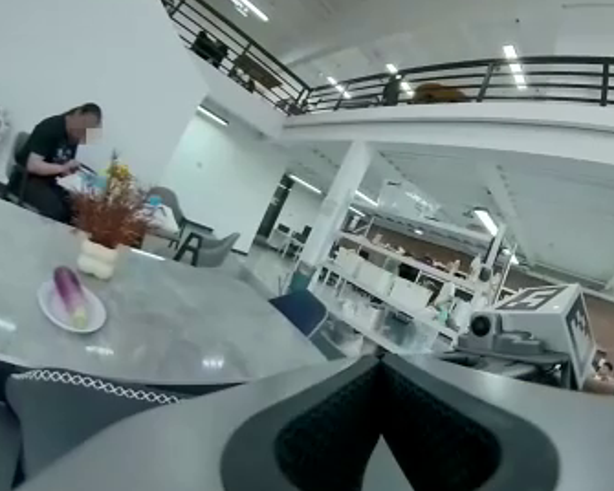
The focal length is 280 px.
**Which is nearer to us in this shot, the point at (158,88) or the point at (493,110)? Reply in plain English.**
In this photo, of the point at (158,88) and the point at (493,110), the one closer to the camera is the point at (493,110).

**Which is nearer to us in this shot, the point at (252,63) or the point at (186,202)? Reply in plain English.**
In this photo, of the point at (252,63) and the point at (186,202), the one closer to the camera is the point at (252,63).

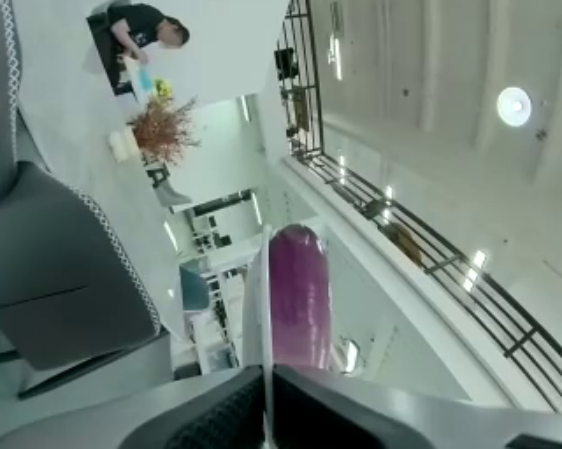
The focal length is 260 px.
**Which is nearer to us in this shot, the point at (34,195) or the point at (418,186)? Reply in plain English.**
In this photo, of the point at (34,195) and the point at (418,186), the one closer to the camera is the point at (34,195).

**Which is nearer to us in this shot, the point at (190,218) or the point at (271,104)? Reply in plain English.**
In this photo, of the point at (190,218) and the point at (271,104), the one closer to the camera is the point at (271,104).

